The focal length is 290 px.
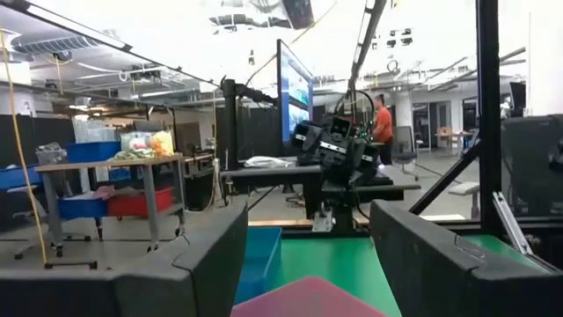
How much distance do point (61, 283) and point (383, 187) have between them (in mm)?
1140

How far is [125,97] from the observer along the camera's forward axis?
5.463m

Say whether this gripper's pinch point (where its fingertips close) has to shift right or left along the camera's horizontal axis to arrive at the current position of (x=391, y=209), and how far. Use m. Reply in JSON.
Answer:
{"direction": "right", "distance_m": 0.025}

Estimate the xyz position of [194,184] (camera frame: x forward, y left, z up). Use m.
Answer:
(4.869, 1.525, -0.396)

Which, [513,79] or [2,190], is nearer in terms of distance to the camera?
[2,190]

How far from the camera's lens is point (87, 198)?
3244 millimetres

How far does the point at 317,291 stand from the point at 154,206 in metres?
3.108

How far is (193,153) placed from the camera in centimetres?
533.4

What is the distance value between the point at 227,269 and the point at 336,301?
341 millimetres

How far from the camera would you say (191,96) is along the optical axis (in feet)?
18.366

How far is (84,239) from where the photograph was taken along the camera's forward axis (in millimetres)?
3719

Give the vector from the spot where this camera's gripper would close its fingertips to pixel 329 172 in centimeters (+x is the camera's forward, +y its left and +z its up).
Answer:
(61.0, -10.4, -0.8)

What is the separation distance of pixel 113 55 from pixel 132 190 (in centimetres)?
315.7

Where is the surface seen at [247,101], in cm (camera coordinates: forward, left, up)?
(154.2, 19.7, 32.2)

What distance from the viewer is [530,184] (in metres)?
1.752

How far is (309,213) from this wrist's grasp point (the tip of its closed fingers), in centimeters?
107.9

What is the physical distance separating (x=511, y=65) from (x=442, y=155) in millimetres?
1645

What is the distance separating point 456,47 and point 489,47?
5.060m

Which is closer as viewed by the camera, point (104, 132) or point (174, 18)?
point (104, 132)

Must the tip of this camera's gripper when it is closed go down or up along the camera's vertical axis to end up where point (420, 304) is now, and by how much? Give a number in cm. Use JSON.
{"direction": "down", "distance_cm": 1.8}

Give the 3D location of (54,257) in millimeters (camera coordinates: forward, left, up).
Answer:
(3133, 2548, -1070)

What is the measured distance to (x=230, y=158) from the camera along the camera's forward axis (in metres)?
1.289

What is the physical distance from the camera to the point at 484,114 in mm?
677

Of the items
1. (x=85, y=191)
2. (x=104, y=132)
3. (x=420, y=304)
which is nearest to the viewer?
(x=420, y=304)

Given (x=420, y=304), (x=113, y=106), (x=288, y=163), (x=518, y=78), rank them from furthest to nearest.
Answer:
(x=113, y=106), (x=518, y=78), (x=288, y=163), (x=420, y=304)

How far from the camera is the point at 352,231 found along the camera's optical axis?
2.485 ft

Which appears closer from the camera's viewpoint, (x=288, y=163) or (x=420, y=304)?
(x=420, y=304)
